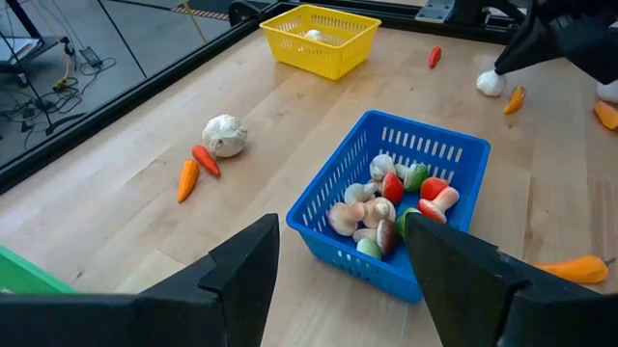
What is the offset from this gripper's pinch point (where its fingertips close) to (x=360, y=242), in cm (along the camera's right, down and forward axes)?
(2.7, 3.1, 12.9)

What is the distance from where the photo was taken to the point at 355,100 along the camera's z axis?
1.374ft

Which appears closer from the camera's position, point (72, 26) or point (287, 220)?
point (287, 220)

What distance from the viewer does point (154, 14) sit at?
134.44 inches

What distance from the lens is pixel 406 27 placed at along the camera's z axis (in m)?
0.567

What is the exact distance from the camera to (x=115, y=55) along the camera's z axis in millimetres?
2742

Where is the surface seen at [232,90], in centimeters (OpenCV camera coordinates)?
(-11.6, -12.7, 45.8)

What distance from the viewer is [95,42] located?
2953 millimetres

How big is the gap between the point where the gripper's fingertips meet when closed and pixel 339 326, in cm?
14.2

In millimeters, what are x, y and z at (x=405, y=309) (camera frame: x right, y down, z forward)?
(68, 97, 226)

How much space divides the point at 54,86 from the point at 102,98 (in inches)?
20.72

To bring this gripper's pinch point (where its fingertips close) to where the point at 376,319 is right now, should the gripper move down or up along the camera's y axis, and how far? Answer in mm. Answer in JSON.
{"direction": "down", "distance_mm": 83}

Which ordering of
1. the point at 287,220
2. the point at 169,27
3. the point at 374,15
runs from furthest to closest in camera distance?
the point at 169,27
the point at 374,15
the point at 287,220

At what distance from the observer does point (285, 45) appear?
0.469 metres

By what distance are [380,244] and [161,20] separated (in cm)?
385.3

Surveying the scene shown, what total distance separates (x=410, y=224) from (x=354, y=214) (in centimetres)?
15.9

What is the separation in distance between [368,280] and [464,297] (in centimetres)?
17.3

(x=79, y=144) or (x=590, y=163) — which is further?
(x=79, y=144)

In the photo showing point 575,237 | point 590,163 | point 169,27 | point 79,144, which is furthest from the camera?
point 169,27

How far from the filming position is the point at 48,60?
108.28 inches

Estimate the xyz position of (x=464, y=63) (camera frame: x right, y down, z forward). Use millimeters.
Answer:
(234, -174, 474)

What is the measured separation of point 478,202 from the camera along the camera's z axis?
29.0cm

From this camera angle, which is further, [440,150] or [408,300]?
[440,150]

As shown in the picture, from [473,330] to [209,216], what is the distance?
26.5cm

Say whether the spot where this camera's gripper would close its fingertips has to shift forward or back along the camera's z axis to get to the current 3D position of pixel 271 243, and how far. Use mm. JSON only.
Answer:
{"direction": "back", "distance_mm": 17}

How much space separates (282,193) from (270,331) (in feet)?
0.429

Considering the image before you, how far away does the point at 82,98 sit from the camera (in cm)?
226.0
